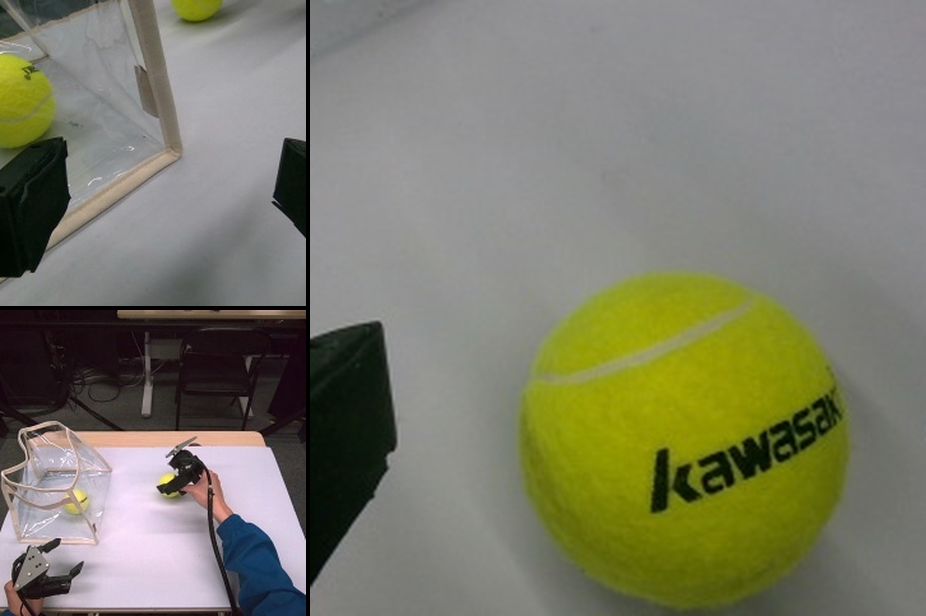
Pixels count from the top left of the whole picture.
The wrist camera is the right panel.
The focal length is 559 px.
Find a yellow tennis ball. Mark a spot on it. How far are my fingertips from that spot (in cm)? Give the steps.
Where the fingertips would meet: at (658, 350), depth: about 11.2 cm
Yellow tennis ball: at (686, 435), depth: about 8.7 cm
Ahead = object depth - fingertip depth = 8.7 - 11.2 = -2.5 cm
Right of the fingertips: about 0.2 cm
Down from the fingertips: about 1.1 cm
Total distance = sqrt(ahead^2 + right^2 + down^2) = sqrt((-2.5)^2 + 0.2^2 + 1.1^2) = 2.7 cm
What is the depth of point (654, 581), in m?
0.091
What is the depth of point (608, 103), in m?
0.190
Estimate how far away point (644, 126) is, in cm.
18.5
